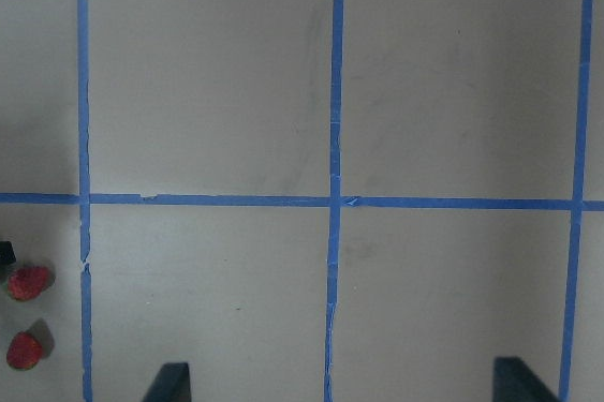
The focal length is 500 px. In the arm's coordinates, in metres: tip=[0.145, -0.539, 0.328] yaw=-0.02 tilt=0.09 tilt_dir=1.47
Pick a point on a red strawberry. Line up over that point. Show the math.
Red strawberry: pixel (24, 354)
Where the gripper would land: (315, 245)
Error right in the image ≈ -0.276 m
Error up in the image ≈ -0.096 m
Image right, in the arm's axes = (cos(yaw), sin(yaw)) = (cos(-0.02), sin(-0.02)) = (1.000, -0.020)
Image up, in the arm's axes = (-sin(yaw), cos(yaw)) = (0.020, 1.000)
Move = error right × image right + error up × image up = -0.276 × (1.000, -0.020) + (-0.096) × (0.020, 1.000) = (-0.278, -0.090) m
Goal = tip + move = (0.145, -0.539) + (-0.278, -0.090) = (-0.133, -0.629) m
Distance to move = √((-0.278)² + (-0.090)²) = 0.292 m
Lined up already (within 0.02 m)? 0.292 ≥ 0.02, so no
